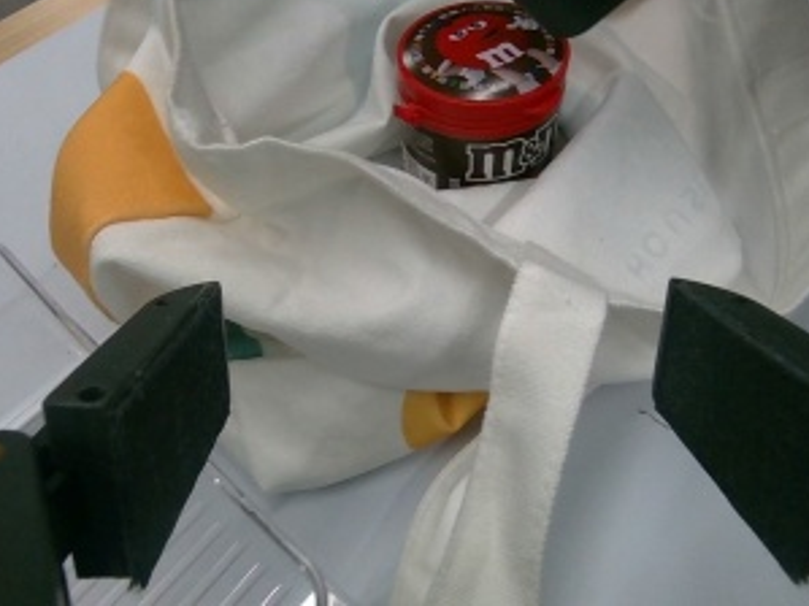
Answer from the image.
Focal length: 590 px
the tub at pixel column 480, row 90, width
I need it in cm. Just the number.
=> 5.9
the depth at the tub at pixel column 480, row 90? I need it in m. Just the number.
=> 0.201
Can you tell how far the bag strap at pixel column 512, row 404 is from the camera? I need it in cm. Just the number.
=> 13.7
